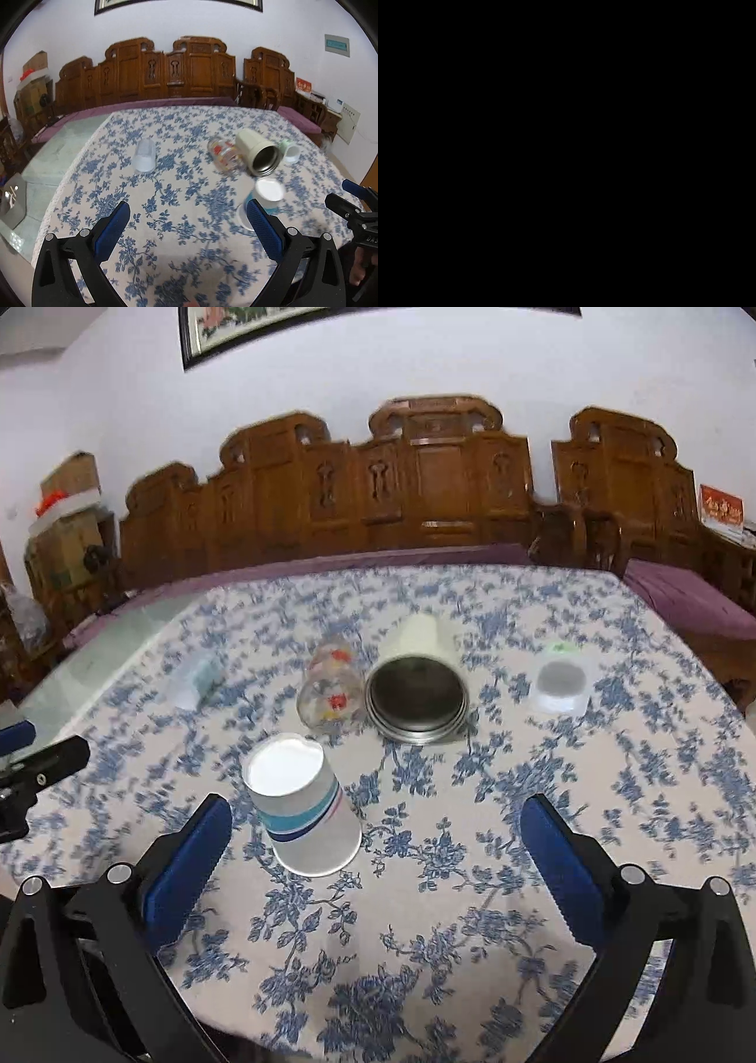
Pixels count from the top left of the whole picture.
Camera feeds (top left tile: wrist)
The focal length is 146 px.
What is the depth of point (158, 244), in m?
0.213
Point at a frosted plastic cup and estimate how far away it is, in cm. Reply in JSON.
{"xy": [145, 156], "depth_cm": 32.8}
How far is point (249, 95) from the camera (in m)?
0.975
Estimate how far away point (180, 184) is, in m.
0.324
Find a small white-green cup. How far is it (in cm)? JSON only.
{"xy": [290, 151], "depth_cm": 37.2}
